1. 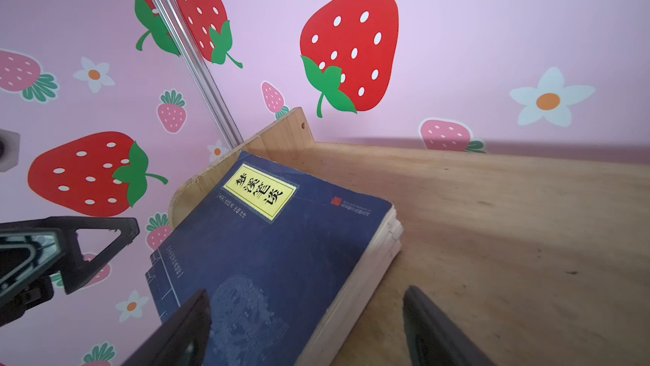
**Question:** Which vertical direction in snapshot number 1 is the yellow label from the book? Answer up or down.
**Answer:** up

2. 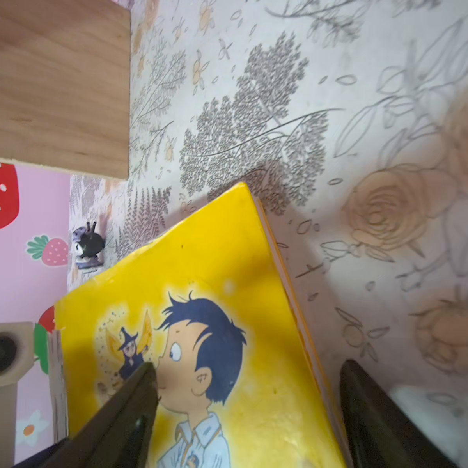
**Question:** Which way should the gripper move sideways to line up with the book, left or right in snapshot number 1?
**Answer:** left

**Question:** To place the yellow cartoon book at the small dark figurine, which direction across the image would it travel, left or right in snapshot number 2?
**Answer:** left

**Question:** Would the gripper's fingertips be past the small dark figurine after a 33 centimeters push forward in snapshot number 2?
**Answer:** yes

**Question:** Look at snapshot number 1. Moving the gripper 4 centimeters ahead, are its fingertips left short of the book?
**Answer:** yes

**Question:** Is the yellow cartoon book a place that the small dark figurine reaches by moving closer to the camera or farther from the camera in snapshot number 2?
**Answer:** closer

